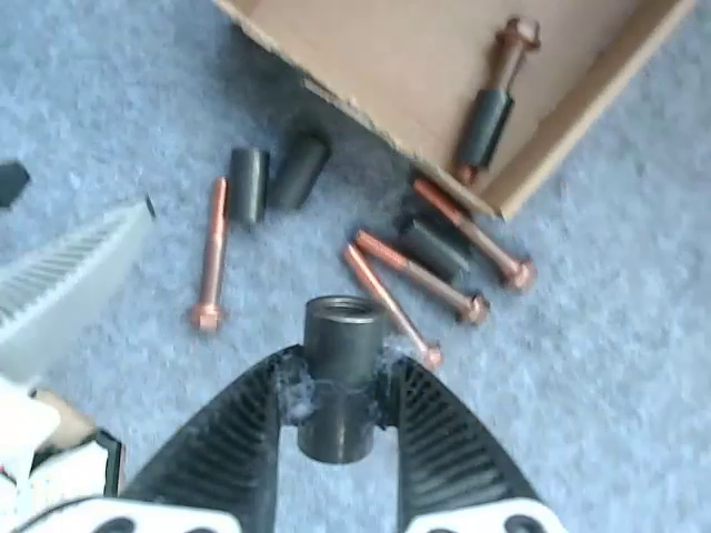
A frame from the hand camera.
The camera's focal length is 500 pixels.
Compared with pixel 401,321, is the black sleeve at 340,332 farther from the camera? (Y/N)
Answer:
N
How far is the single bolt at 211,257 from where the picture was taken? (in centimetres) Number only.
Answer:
24
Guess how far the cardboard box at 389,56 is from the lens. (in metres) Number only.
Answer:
0.23
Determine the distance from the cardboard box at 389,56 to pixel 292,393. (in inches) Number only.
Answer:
7
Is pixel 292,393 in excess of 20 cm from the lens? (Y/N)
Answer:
N
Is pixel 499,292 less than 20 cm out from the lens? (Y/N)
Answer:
N
